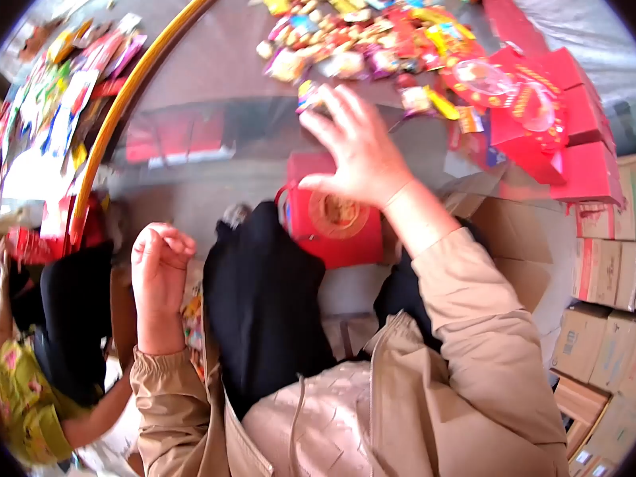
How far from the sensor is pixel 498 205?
2.270 ft

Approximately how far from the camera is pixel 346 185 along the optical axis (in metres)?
0.306

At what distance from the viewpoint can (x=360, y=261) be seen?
21.86 inches

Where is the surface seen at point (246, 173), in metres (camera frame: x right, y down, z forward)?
(-0.237, -0.218, 0.776)

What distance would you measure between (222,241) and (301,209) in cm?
23.1

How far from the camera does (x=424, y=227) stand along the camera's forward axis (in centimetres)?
27.0

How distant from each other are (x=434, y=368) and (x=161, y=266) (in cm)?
37.9

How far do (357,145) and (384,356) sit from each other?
274 millimetres

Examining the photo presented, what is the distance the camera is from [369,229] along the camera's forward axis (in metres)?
0.546

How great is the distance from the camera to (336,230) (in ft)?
1.736

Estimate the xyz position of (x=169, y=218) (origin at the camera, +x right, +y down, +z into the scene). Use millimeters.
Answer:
(-500, -69, 714)

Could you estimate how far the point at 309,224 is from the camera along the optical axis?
0.515 m

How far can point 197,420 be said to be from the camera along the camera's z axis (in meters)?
0.244

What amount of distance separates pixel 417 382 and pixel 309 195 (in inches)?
16.03

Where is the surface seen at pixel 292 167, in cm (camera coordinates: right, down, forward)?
(-5.8, -15.8, 52.7)

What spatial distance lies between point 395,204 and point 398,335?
183 millimetres

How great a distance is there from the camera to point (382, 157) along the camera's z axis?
0.918 feet
